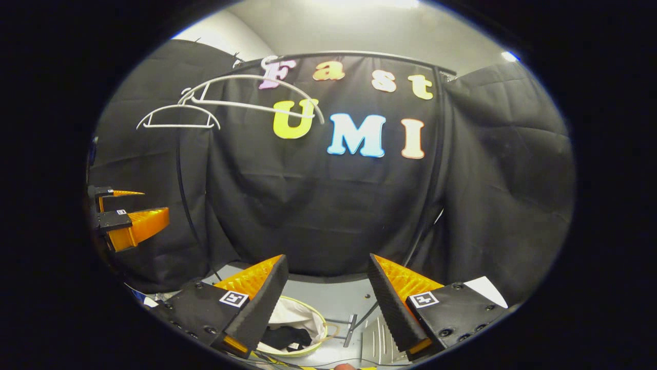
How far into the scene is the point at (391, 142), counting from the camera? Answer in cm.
Roughly 92.5 centimeters from the viewpoint.

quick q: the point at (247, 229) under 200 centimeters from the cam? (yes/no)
yes

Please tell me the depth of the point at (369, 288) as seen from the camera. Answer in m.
It's about 1.036 meters away.

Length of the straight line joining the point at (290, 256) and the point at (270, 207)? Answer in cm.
roughly 42.5 centimeters

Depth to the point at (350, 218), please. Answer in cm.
It's roughly 101.4 centimeters from the lens.

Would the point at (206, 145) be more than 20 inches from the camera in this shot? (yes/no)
yes

